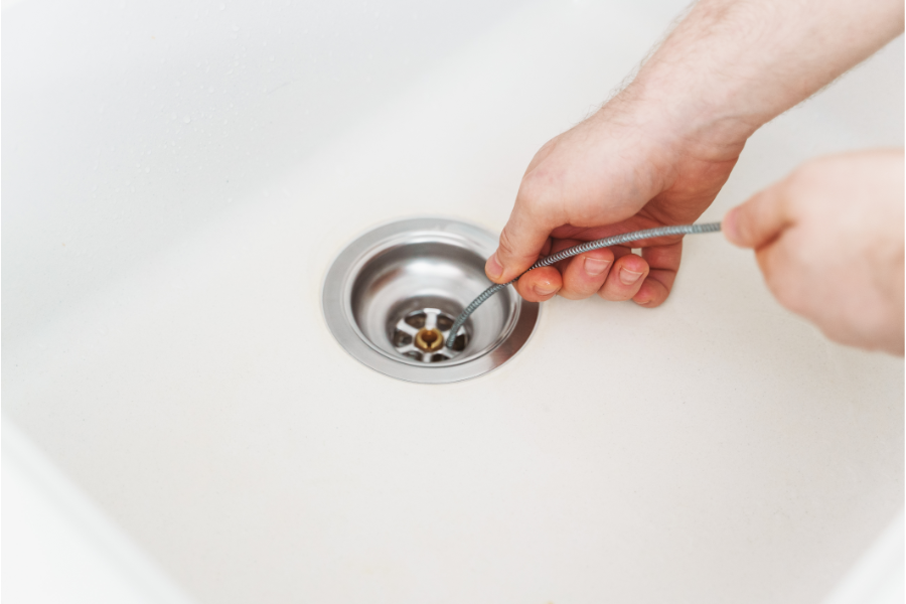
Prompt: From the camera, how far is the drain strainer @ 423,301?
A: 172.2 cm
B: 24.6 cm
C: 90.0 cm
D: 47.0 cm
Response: D

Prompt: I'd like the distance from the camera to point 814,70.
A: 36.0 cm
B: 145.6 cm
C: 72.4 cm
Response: A

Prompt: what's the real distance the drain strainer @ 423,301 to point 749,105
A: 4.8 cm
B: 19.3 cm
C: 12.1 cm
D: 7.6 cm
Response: B

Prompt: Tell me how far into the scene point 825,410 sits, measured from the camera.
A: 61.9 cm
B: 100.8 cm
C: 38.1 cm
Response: C

